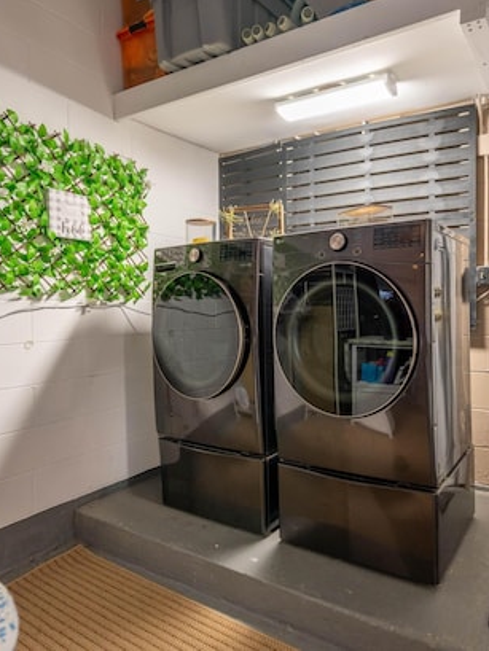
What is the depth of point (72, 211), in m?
2.193
